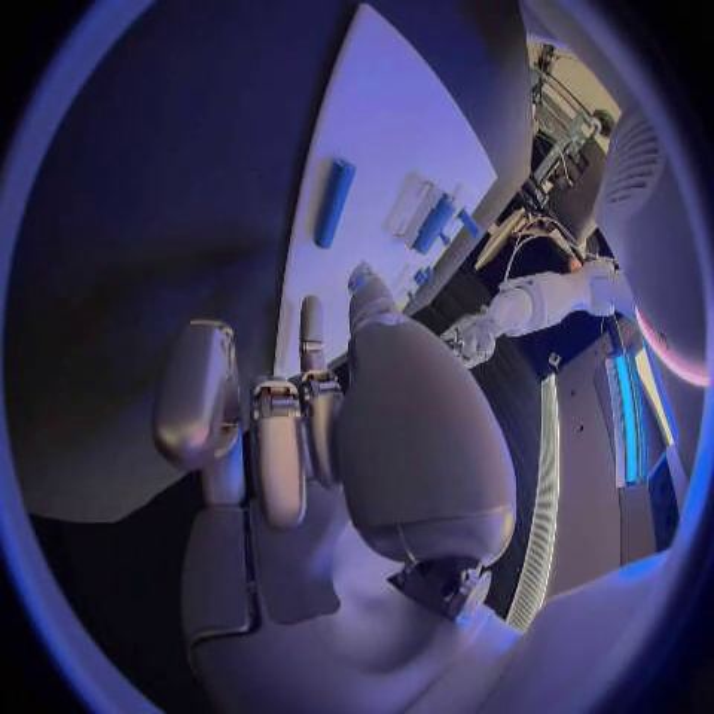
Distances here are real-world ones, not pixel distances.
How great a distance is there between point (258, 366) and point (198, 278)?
0.134 metres

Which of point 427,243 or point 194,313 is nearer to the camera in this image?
point 194,313

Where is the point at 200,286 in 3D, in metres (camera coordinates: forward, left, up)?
(0.101, 0.096, 0.035)

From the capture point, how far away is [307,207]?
0.375ft

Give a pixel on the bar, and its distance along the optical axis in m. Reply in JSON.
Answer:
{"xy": [333, 203], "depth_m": 0.107}

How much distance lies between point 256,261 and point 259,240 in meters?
0.014

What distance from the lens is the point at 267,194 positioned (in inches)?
3.65

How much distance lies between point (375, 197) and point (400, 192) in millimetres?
34

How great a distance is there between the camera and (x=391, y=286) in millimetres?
331

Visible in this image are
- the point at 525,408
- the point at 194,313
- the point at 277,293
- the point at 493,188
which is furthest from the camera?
the point at 525,408

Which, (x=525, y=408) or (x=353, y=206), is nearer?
(x=353, y=206)

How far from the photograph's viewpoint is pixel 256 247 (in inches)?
4.50

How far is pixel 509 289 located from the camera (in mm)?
365

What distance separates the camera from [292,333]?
0.223 m

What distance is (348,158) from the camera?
0.105 meters

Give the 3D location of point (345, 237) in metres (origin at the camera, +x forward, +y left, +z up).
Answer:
(0.163, 0.006, 0.083)

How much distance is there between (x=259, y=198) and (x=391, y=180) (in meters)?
0.110

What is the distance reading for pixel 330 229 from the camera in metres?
0.120
